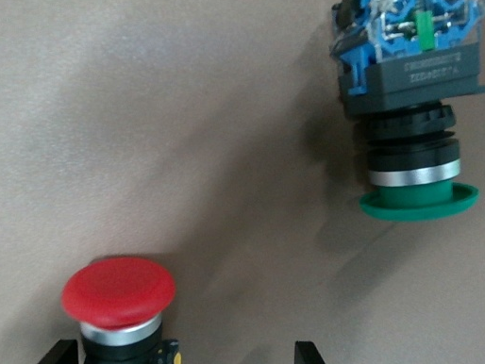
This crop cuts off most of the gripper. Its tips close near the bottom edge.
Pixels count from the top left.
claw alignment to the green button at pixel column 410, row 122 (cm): right: 7.5, up: 9.4
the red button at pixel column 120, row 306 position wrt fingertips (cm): left: 2.1, up: 3.2, back: 3.5
